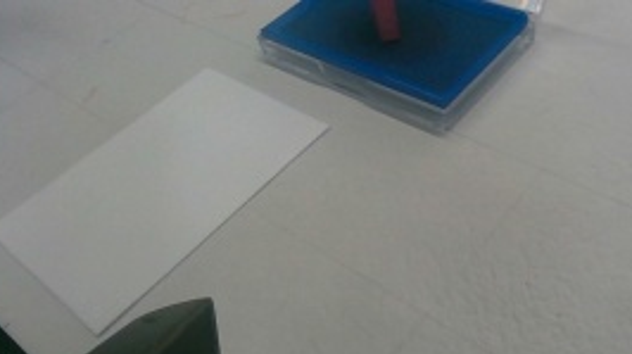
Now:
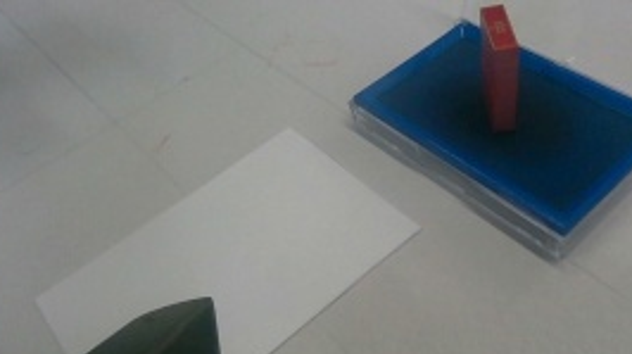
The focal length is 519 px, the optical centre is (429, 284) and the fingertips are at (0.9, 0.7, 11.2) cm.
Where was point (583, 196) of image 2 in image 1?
[458, 77]
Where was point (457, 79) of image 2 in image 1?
[349, 6]
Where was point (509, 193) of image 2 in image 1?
[397, 83]
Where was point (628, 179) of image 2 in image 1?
[495, 63]
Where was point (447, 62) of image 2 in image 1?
out of view
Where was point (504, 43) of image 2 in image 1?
out of view
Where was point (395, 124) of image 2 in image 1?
[298, 48]
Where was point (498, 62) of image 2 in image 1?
out of view
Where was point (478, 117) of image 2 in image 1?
[369, 33]
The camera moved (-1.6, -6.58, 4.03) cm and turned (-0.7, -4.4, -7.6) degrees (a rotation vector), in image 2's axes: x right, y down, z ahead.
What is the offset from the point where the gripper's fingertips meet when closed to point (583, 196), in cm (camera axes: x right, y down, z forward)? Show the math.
In image 1: (458, 77)
Lens distortion: small
With the camera's turn undone = (458, 77) rotated by (0.7, 4.4, 7.6) degrees = (526, 76)
Disparity in y = 76 - 196 = -120 px
Pixels from centre = 76 - 284 = -208 px
Depth = (focal length * move down - pixels from centre * move ahead) / disparity = (519 * (-6.58) - (-208) * 4.03) / (-120) = (-3415.02 - (-838.24)) / (-120) = -2576.78 / (-120) = 21.5 cm
Right of the camera = (x - centre x) * depth / focal length = (583 - 429) * 21.5 / 519 = 6.4 cm
Down from the camera = (y - centre y) * depth / focal length = (196 - 284) * 21.5 / 519 = -3.6 cm
Offset = (right, down, depth) - fingertips = (6.4, -3.6, 21.5) - (0.9, 0.7, 11.2) = (5.5, -4.3, 10.3) cm
Between the fingers? no
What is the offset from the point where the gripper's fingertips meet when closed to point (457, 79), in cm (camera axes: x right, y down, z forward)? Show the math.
In image 1: (349, 6)
Lens distortion: small
With the camera's turn undone = (349, 6) rotated by (0.7, 4.4, 7.6) degrees = (427, -6)
Disparity in y = -6 - 79 = -85 px
Pixels from centre = -6 - 284 = -290 px
Depth = (focal length * move down - pixels from centre * move ahead) / disparity = (519 * (-6.58) - (-290) * 4.03) / (-85) = (-3415.02 - (-1168.7)) / (-85) = -2246.32 / (-85) = 26.4 cm
Right of the camera = (x - centre x) * depth / focal length = (457 - 429) * 26.4 / 519 = 1.4 cm
Down from the camera = (y - centre y) * depth / focal length = (79 - 284) * 26.4 / 519 = -10.4 cm
Offset = (right, down, depth) - fingertips = (1.4, -10.4, 26.4) - (0.9, 0.7, 11.2) = (0.5, -11.1, 15.2) cm
Between the fingers? no
